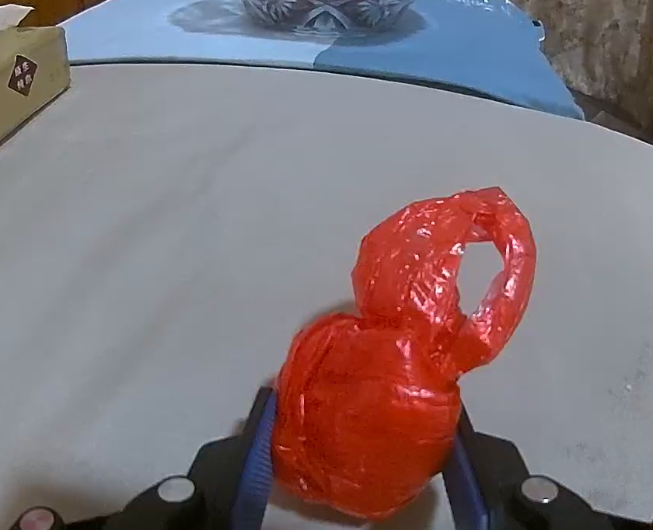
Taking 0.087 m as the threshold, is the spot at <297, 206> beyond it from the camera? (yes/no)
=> Yes.
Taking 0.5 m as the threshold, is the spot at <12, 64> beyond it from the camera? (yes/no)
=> No.
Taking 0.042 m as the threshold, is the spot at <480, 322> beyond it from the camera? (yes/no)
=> Yes.
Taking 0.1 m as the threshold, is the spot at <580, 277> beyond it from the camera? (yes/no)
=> Yes.
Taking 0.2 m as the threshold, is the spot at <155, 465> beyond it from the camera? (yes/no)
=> No.
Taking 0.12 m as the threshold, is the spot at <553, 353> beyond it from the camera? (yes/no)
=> Yes.
